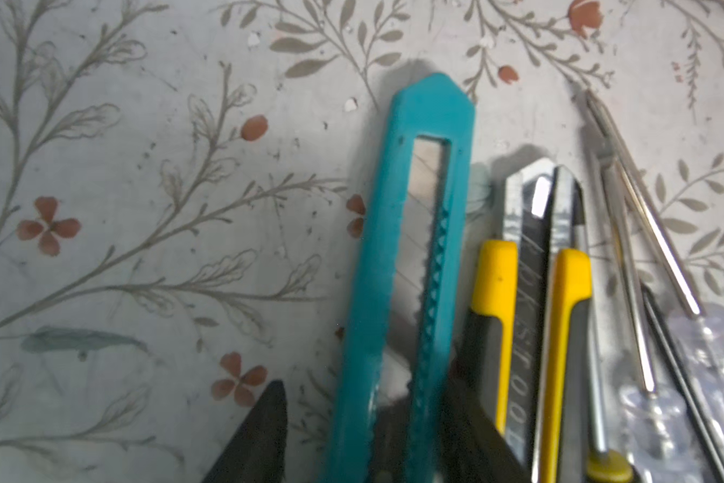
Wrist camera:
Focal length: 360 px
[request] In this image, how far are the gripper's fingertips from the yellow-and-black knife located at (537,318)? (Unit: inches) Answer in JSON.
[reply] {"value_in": 2.1}
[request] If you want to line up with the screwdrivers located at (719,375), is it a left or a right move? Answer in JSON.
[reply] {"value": "right"}
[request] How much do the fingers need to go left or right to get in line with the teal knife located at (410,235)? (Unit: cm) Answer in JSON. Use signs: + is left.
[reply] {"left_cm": -1.5}
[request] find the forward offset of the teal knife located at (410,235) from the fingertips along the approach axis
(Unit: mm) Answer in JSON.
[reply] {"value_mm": 27}
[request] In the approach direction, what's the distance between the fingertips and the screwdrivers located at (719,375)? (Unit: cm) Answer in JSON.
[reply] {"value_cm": 0.9}
